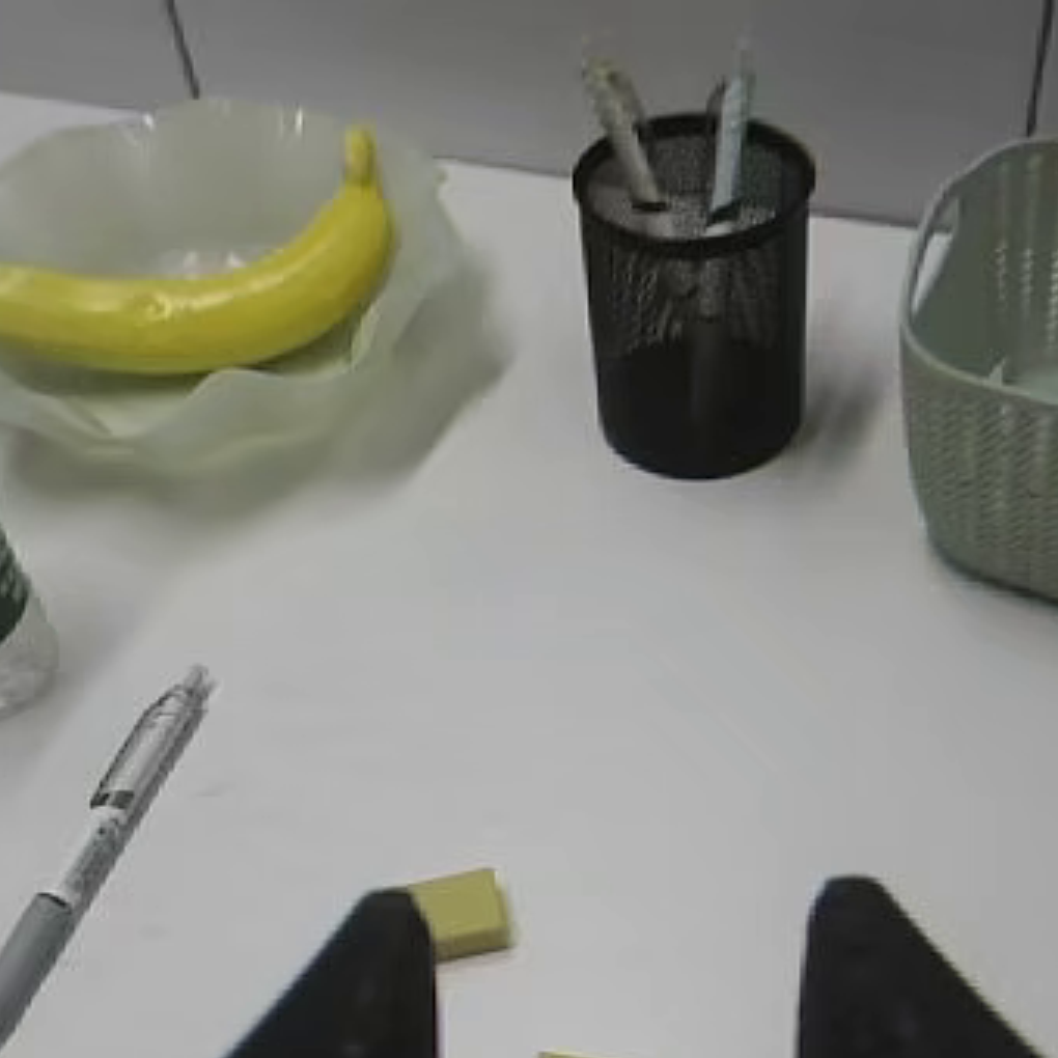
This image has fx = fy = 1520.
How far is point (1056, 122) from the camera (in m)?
0.610
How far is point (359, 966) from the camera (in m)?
0.102
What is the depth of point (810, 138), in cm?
64.8
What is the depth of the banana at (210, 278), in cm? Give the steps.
Real size ≈ 15.2 cm
Edge pixels: (9, 347), (389, 217)
Apparent size = √((389 - 9)² + (347 - 217)²) = 402 px
Distance = focal length × real size / apparent size = 1520 × 15.2 / 402 = 57.5 cm
